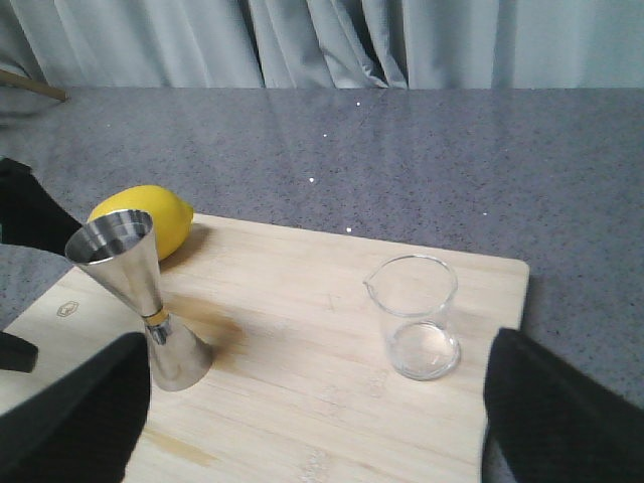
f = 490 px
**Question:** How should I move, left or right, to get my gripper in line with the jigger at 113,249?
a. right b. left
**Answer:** b

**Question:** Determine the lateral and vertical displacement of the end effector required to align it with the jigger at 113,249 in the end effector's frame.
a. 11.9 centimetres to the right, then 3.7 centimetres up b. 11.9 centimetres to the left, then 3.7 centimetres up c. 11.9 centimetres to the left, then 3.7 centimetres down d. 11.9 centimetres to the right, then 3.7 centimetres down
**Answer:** c

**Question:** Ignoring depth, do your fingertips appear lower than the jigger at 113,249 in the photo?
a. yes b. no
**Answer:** a

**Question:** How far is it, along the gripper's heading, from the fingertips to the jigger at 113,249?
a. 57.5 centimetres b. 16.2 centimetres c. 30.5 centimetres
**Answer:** b

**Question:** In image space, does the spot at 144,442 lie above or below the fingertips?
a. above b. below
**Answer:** b

